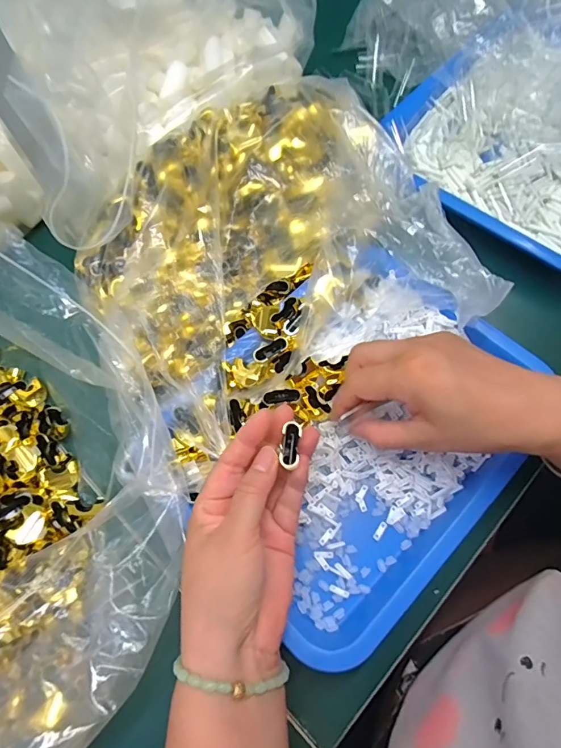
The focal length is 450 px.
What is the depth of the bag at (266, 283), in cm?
37.7
